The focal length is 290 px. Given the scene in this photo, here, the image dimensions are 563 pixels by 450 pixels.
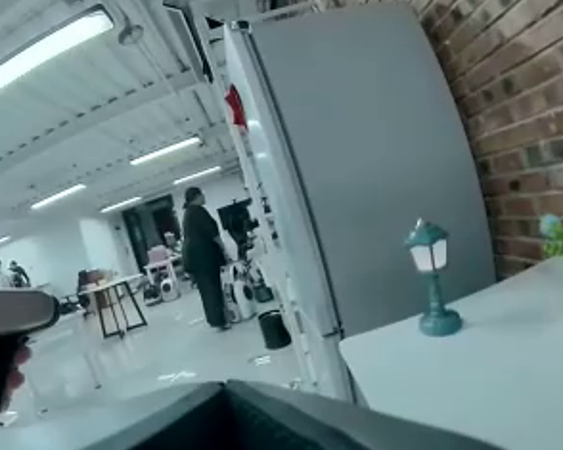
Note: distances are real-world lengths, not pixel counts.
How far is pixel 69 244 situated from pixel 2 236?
3.742 ft

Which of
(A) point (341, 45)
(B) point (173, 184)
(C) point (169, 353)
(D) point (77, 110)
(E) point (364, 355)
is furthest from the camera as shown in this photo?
(B) point (173, 184)

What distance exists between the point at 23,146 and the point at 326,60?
12.864 feet

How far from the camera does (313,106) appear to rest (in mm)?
690

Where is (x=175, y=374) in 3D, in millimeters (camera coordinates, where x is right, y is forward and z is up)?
(-792, 1963, -1163)

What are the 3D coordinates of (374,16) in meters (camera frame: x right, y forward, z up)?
(0.269, 0.701, 0.562)

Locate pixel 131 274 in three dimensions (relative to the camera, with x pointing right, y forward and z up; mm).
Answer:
(-1959, 3418, -652)

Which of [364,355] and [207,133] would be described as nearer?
[364,355]

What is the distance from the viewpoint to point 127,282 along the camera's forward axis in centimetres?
324.6

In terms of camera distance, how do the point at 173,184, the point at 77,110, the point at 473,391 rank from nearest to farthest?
1. the point at 473,391
2. the point at 77,110
3. the point at 173,184

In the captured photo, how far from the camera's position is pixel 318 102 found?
69.1 cm

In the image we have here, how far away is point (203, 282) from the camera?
2.626 meters

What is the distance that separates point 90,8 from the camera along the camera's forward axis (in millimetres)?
1249

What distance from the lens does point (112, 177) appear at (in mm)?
3349

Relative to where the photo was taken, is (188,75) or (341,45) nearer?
(341,45)

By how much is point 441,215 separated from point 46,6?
2492 mm

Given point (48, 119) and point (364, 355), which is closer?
point (364, 355)

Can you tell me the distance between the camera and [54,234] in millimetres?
3187

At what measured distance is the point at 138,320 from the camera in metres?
3.475

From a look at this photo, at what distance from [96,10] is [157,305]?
3.431 metres

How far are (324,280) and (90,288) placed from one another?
11.429ft

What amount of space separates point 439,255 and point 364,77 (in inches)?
19.40

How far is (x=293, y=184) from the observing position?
68.1cm
